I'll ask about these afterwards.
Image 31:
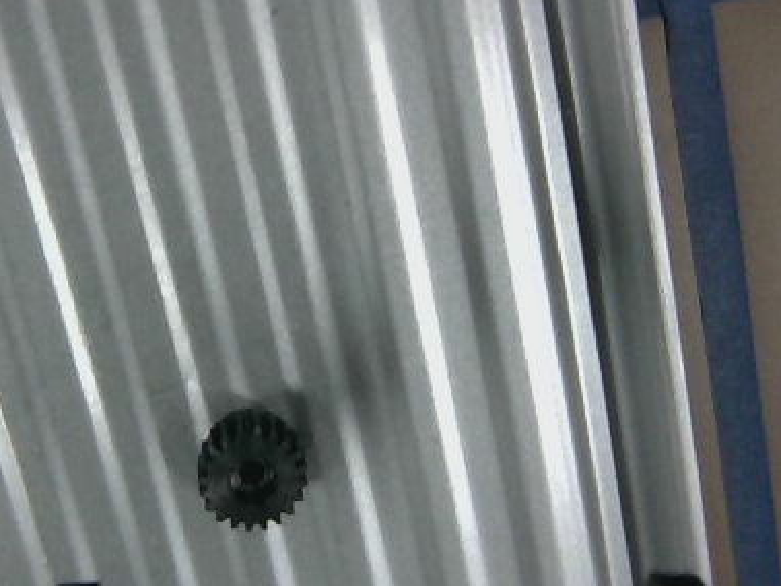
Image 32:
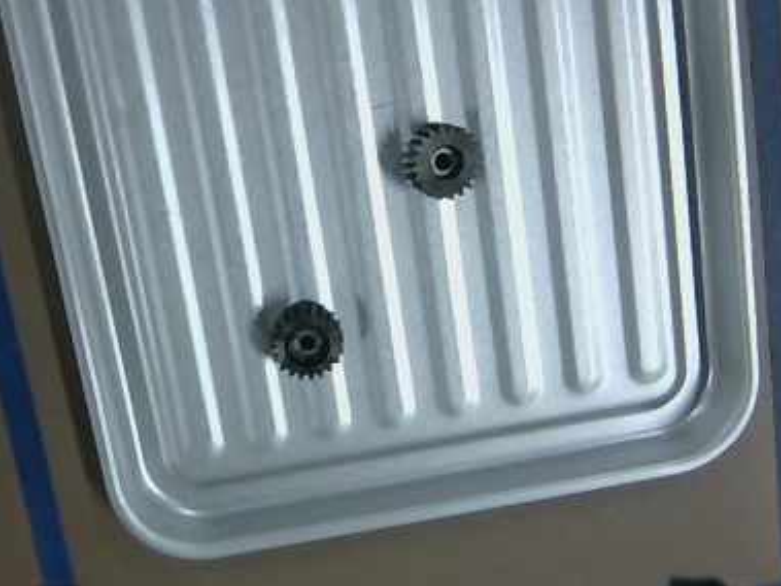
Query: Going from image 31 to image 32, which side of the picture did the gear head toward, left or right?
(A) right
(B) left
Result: A
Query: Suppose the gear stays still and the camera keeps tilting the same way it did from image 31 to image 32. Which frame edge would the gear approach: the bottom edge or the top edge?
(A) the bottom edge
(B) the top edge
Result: B
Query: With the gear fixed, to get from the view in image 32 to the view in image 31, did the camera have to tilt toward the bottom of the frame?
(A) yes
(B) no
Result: B
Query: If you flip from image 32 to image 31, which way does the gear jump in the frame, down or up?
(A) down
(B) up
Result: A
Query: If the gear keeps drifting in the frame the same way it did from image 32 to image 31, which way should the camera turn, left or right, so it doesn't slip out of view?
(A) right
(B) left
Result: B
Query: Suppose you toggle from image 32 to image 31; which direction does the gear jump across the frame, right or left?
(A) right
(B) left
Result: B
